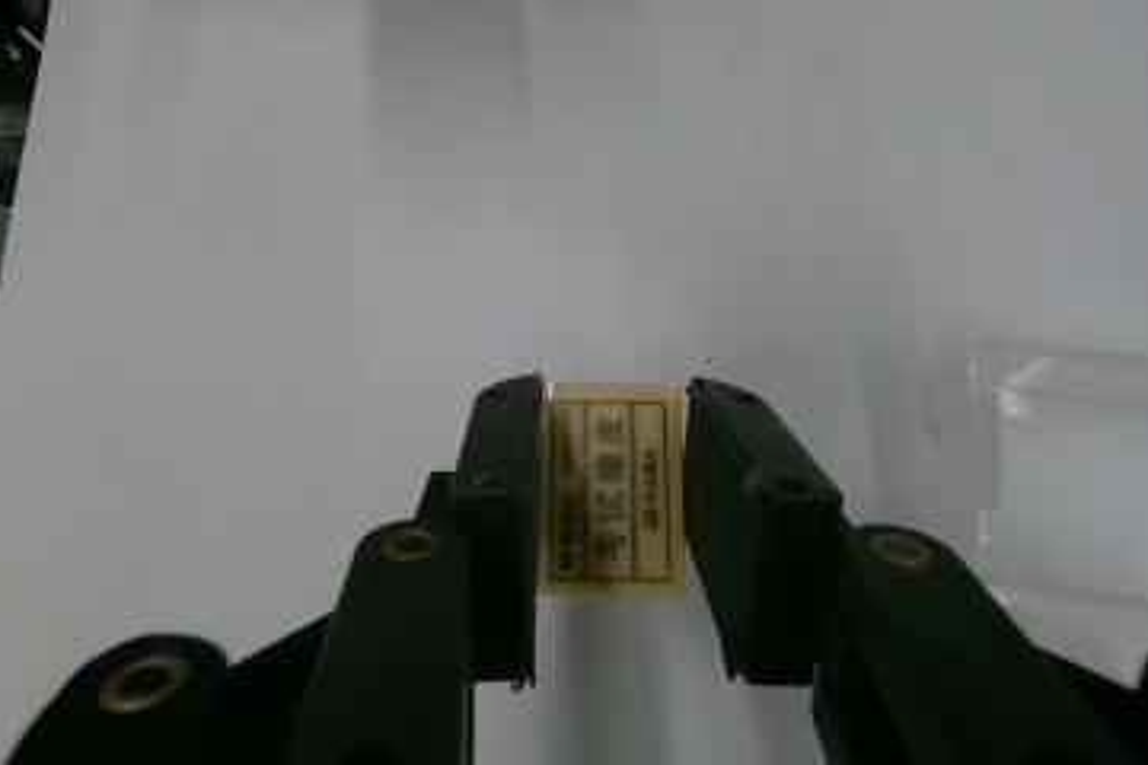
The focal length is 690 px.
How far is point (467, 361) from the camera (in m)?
0.150
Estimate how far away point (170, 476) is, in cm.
14.6
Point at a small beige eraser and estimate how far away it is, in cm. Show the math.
Position in the image: (613, 530)
Endpoints: (612, 387), (612, 594)
Apparent size = 594 - 387 = 207 px
Actual size ~ 2.8 cm
Depth = focal length * actual size / apparent size = 690 * 2.8 / 207 = 9.3 cm
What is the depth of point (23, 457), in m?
0.150
